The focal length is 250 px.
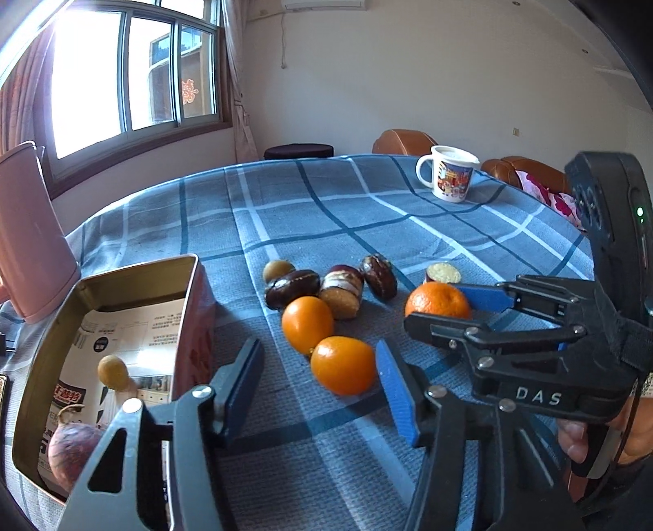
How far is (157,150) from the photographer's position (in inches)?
43.53

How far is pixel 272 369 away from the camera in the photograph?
0.515ft

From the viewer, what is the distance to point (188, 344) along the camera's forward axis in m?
0.125

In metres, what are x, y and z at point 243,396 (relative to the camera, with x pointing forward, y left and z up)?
(0.084, 0.029, -0.044)

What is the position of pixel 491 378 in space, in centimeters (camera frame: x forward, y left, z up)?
(7.5, -6.7, -3.9)

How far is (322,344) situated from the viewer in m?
0.141

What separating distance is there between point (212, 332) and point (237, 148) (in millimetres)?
2368

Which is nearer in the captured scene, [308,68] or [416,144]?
[416,144]

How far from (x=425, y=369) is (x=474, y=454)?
0.071m

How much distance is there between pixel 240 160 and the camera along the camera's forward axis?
83.00 inches

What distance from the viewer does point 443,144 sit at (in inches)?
79.78

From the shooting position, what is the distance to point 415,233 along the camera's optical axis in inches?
12.15

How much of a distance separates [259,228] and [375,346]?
0.689ft

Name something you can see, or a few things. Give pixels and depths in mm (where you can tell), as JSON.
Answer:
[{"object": "small yellow-brown fruit", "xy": [278, 270]}, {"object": "small yellow fruit", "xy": [113, 371], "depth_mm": 122}, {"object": "open tin box", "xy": [192, 294], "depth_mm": 151}, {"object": "reddish round fruit", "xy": [72, 449]}]

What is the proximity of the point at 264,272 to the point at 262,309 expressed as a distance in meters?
0.033

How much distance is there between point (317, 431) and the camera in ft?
0.403

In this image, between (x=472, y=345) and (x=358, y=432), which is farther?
(x=358, y=432)

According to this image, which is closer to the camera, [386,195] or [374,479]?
[374,479]
